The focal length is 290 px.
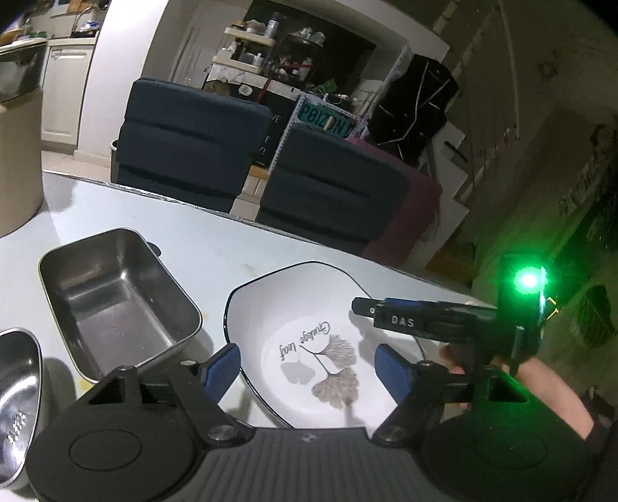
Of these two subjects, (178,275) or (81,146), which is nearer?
(178,275)

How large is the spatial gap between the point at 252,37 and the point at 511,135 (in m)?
2.096

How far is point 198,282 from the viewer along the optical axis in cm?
30.5

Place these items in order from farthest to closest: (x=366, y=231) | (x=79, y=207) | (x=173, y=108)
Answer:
(x=366, y=231)
(x=173, y=108)
(x=79, y=207)

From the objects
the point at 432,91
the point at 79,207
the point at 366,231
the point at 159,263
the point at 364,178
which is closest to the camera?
the point at 159,263

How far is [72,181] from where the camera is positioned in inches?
12.22

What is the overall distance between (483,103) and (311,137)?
179.9cm

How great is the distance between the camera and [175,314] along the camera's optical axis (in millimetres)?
228

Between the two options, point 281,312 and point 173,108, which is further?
point 173,108

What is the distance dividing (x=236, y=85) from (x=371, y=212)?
4.626 ft

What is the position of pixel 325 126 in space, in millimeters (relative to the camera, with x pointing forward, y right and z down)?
(1650, 109, -983)

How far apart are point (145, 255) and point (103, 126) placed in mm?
2048

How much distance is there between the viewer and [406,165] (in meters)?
1.720

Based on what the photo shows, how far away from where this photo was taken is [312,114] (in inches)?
63.82

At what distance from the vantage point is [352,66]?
5.617ft

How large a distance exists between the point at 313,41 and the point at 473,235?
2226 millimetres

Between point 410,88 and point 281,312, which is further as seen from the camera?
point 410,88

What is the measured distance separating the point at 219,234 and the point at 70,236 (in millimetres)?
205

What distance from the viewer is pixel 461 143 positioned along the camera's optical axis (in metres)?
1.744

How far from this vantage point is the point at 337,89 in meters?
1.798

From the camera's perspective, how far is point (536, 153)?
72.53 inches

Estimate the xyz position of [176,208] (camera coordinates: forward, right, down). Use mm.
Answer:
(376, -191, -104)

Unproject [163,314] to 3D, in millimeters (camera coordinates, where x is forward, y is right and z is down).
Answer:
(237, -132, 31)
